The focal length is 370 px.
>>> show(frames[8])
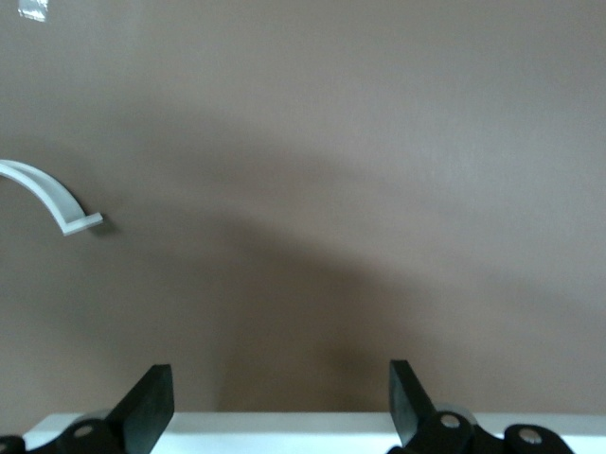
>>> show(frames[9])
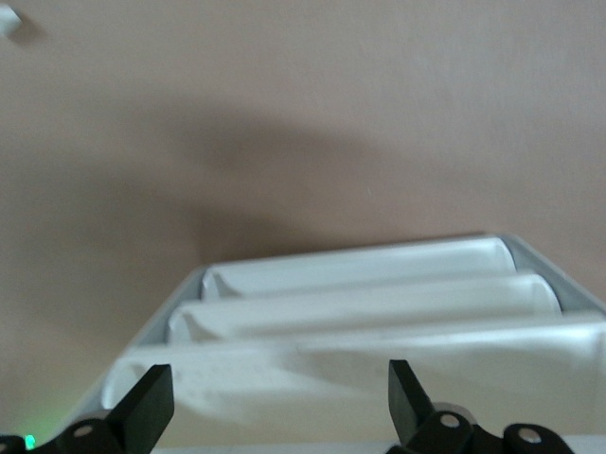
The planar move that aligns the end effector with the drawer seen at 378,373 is 0.05 m to the right and 0.01 m down.
